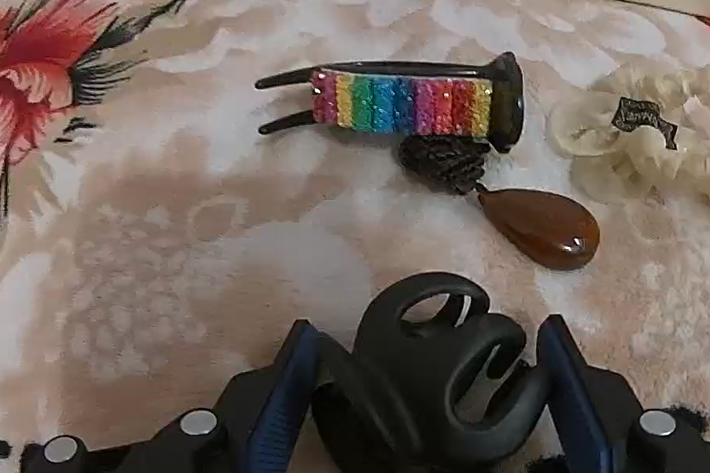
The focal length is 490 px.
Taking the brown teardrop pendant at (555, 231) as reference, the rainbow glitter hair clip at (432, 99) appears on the left side in the photo.
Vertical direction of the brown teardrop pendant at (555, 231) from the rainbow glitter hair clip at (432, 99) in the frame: down
